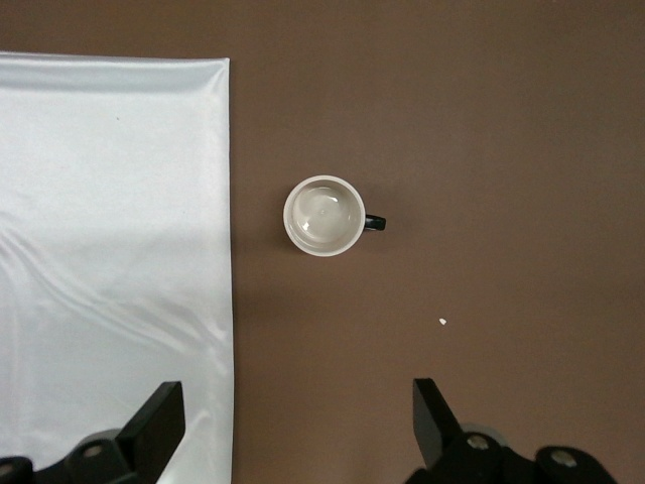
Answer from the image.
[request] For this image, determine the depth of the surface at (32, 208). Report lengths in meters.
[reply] Along the camera's viewing axis, the surface at (32, 208) is 0.526 meters out.
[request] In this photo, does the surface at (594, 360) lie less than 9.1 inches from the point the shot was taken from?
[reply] nope
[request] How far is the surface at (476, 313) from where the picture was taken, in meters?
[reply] The range from the camera to the surface at (476, 313) is 0.564 meters.
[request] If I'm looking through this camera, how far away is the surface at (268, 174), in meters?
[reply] Relative to the camera, the surface at (268, 174) sits at a depth of 0.533 meters.
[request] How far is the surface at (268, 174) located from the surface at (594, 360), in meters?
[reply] A string stretched from the surface at (268, 174) to the surface at (594, 360) would measure 0.551 meters.
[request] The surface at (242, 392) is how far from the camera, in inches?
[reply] In this image, the depth of the surface at (242, 392) is roughly 22.4 inches.
